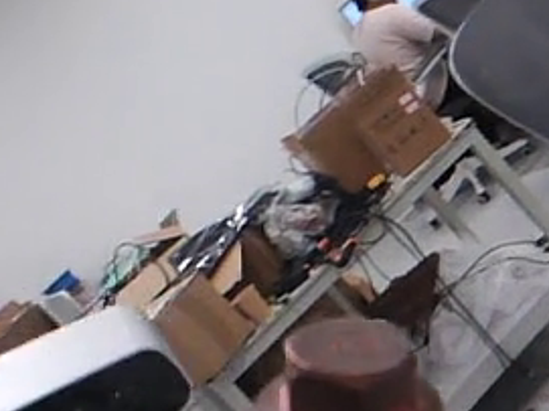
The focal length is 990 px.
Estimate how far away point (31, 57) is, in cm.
387.8
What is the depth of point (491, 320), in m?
2.976
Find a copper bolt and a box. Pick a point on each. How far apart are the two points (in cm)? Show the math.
Copper bolt: pixel (351, 397), depth: about 9.9 cm
Box: pixel (201, 326), depth: about 235.3 cm
Offset across the image: about 46.6 cm
Depth offset = 235.3 - 9.9 = 225.4 cm
Distance = sqrt(offset across the image^2 + depth offset^2) = sqrt(46.6^2 + 225.4^2) = 230.2 cm
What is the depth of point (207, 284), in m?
2.392
